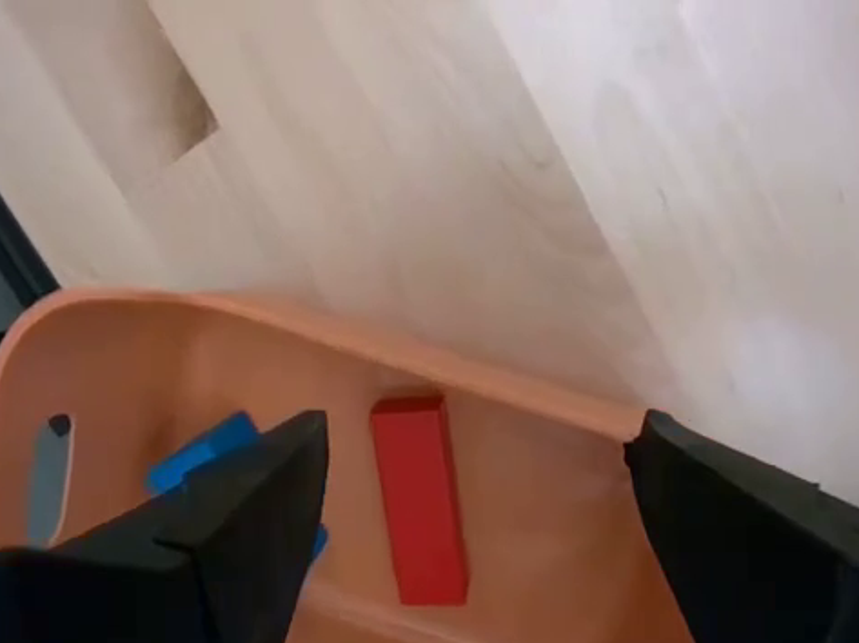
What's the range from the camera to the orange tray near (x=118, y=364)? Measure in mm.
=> 183 mm
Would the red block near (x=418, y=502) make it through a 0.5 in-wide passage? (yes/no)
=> no
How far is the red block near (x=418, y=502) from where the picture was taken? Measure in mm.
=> 206 mm
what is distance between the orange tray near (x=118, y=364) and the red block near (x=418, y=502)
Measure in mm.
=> 108 mm
